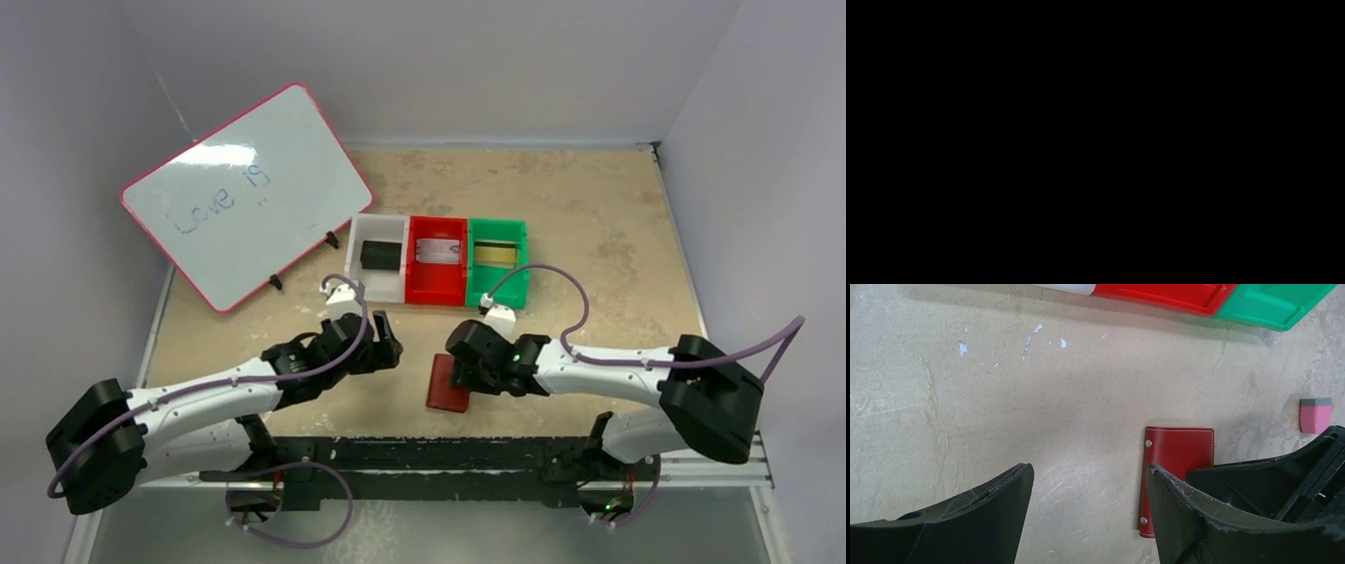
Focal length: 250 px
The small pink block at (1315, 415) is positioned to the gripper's right.
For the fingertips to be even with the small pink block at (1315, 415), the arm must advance 6.4 inches.
